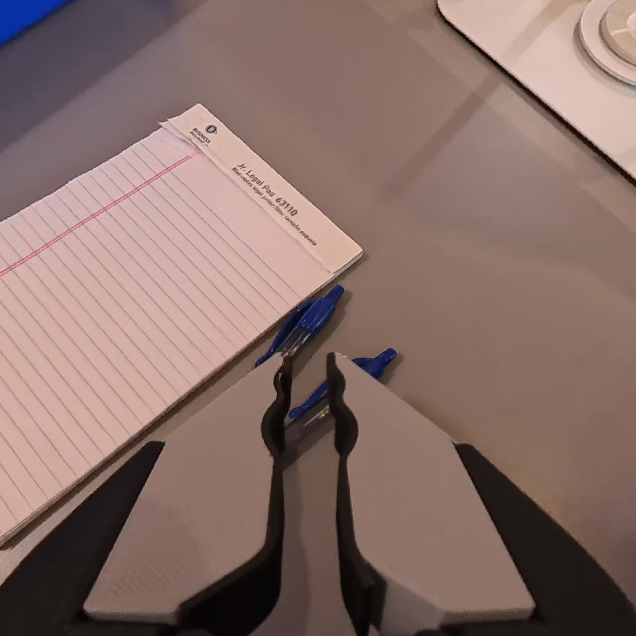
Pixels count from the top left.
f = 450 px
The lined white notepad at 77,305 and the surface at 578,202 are 26 cm apart.
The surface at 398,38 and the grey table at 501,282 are 17 cm apart.
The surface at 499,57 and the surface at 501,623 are 32 cm apart.
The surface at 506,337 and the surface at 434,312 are 4 cm apart.
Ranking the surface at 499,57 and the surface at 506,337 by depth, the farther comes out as the surface at 499,57.
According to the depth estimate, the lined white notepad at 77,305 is 21 cm from the camera.
